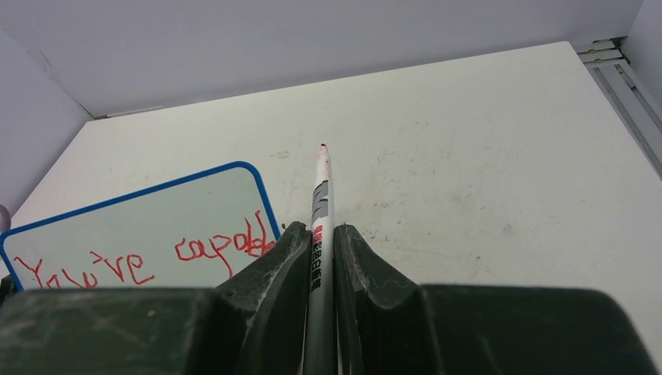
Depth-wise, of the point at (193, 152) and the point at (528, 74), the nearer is the point at (528, 74).
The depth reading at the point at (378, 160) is 21.1 in.
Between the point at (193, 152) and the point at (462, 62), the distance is 21.7 in.
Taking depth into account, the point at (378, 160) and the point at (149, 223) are 13.1 in apart.
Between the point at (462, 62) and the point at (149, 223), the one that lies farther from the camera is the point at (462, 62).
